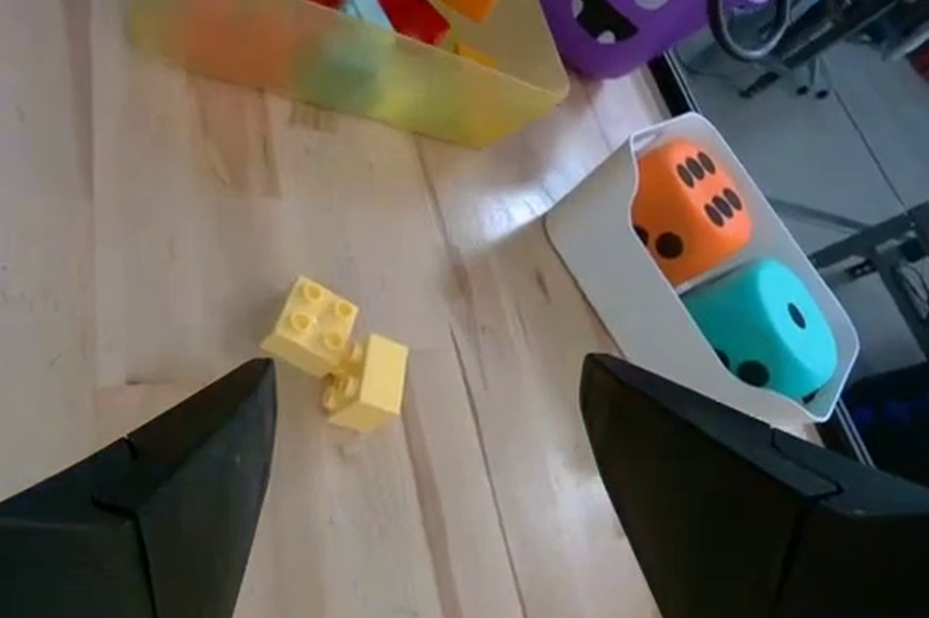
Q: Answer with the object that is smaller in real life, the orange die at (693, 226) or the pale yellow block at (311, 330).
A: the pale yellow block
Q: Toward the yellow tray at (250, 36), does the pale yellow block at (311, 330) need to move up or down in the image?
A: up
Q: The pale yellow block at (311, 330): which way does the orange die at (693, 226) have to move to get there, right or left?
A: left
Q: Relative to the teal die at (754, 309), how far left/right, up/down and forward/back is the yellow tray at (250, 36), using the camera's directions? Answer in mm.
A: left: 278 millimetres; up: 134 millimetres; back: 56 millimetres
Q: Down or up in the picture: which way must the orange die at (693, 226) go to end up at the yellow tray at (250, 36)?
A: up
